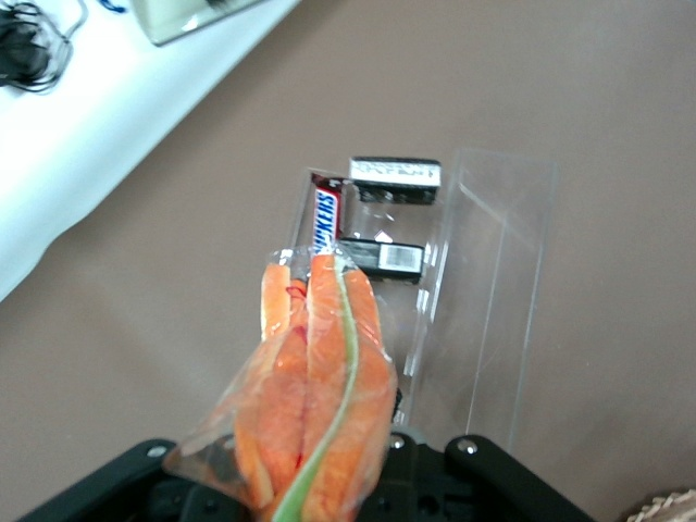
| closer to viewer the spot at pixel <406, 185> vs the sandwich at <318, 404> | sandwich at <318, 404> |
| closer to viewer the spot at pixel <592, 386> vs the spot at pixel <166, 264> | spot at pixel <592, 386> |
| closer to viewer the spot at pixel <445, 28> vs the spot at pixel <486, 429> | spot at pixel <486, 429> |
| the spot at pixel <603, 326> camera range (cm) | 43.6 |
